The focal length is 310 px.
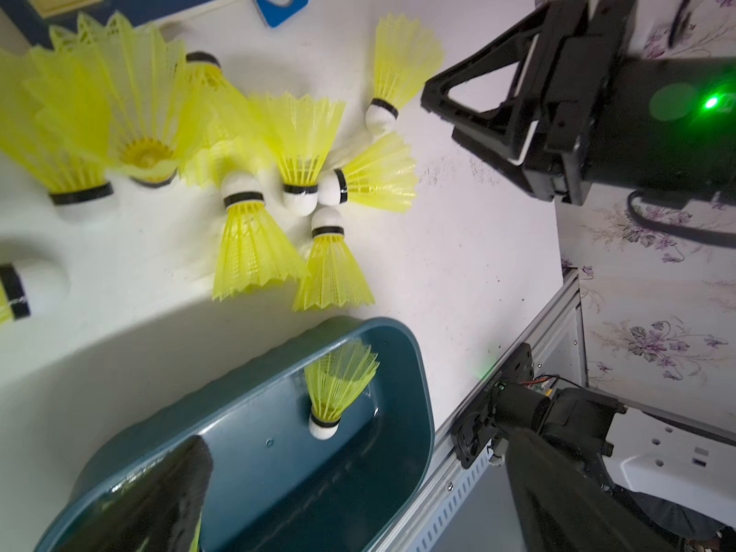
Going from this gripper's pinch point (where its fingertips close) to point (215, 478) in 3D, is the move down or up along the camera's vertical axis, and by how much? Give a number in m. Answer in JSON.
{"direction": "down", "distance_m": 0.091}

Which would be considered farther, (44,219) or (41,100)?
(44,219)

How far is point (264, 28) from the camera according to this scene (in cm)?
21.7

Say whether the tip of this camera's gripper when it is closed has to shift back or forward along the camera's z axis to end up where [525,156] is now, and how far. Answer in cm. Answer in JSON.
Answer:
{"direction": "forward", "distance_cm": 7.7}

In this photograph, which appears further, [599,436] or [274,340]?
[599,436]

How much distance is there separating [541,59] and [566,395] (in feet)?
1.243

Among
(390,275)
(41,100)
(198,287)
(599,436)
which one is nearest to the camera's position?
(41,100)

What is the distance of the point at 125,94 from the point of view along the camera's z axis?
0.489 feet

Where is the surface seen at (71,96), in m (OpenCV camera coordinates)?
(-0.124, -0.070, 0.126)

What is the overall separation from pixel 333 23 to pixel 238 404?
0.275 metres

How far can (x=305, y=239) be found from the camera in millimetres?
256

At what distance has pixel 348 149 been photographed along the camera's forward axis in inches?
10.71

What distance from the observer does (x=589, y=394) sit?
1.254 ft

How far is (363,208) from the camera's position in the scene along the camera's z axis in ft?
0.943

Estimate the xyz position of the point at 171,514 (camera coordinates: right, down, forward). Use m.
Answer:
(-0.051, 0.057, 0.079)

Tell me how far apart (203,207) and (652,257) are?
66.7cm

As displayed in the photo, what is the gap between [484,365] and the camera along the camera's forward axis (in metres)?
0.442

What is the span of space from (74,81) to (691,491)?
0.519m

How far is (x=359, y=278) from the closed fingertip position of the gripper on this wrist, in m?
0.152

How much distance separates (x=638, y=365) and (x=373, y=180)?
2.239 ft

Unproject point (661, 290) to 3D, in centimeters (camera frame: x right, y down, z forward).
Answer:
(49.9, 2.3, 53.5)

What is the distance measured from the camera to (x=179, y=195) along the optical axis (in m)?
0.196

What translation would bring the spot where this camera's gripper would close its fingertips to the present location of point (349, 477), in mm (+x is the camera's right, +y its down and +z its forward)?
(-16, 126, 194)

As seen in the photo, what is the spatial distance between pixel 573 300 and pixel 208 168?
0.668 m

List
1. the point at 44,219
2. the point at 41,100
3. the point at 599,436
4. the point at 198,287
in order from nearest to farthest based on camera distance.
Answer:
the point at 41,100, the point at 44,219, the point at 198,287, the point at 599,436

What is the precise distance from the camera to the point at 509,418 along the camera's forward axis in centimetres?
42.3
